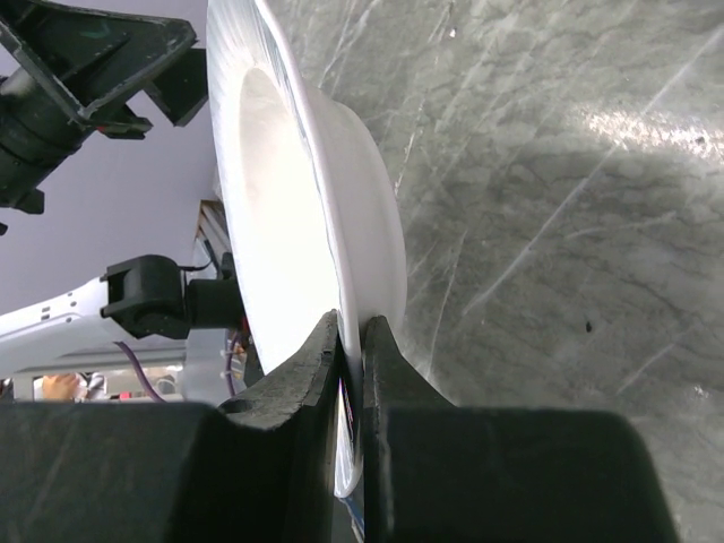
Query: Please determine whether the spot at pixel 356,232 is closer to the camera than the spot at pixel 39,475.
Result: No
Query: What's the depth of the spot at pixel 10,325 in this frame? Use inches. Number only.
Result: 18.0
Query: What depth does the camera see the spot at pixel 84,230 at? Use inches. Number only.
Result: 27.9
Query: which is deeper the spot at pixel 162,320 or the spot at pixel 444,412
Result: spot at pixel 162,320
Query: Depth of the spot at pixel 532,167 from the viewer? Use inches. Number only.
Result: 8.8
Query: For the log: distance between the spot at pixel 162,320 and the spot at pixel 39,475? Use inches. Number only.
Result: 19.6
Query: How far is the spot at pixel 356,232 located from the spot at pixel 444,412? Use inches. Number only.
Result: 4.2
Query: The spot at pixel 84,230 to the spot at pixel 532,167, how far? Use inches. Number only.
Result: 28.7
